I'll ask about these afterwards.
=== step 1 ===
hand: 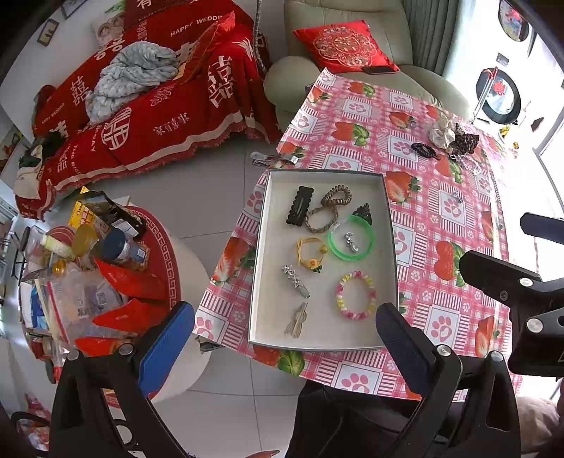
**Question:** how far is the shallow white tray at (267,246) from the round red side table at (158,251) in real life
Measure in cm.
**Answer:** 44.4 centimetres

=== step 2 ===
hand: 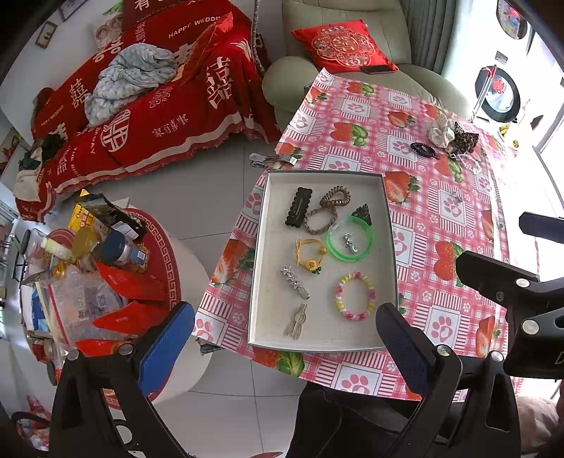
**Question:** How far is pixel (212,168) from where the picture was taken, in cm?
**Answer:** 111.5 centimetres

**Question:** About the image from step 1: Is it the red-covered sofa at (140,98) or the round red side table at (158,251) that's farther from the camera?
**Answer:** The red-covered sofa

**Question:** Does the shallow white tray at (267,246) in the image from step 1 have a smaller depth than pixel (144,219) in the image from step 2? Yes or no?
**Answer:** Yes

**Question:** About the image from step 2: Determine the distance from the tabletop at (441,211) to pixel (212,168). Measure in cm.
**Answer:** 110.2 centimetres

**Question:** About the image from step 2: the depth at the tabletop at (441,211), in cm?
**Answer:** 34.6 centimetres

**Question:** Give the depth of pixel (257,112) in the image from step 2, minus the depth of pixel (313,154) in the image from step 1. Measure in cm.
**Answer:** 48.6 centimetres

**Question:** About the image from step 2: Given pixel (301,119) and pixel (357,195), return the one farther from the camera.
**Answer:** Pixel (301,119)

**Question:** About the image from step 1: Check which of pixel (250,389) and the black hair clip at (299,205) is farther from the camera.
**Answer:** Pixel (250,389)

